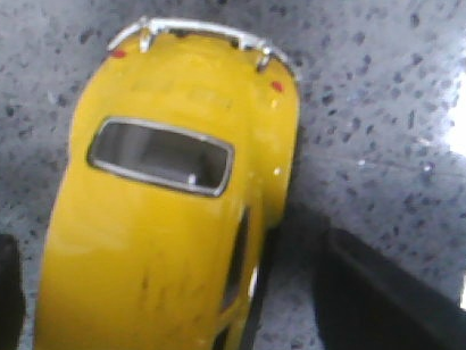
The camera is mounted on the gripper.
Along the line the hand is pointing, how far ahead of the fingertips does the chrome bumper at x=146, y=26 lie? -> 2.7 centimetres more.
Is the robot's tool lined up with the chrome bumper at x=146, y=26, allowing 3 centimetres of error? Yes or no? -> No.
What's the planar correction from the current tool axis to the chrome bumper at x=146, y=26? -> The sideways and vertical offset from the gripper's axis to the chrome bumper at x=146, y=26 is 0.4 centimetres left and 5.2 centimetres up.
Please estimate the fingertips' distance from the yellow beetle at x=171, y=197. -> The fingertips are 3.0 centimetres from the yellow beetle at x=171, y=197.
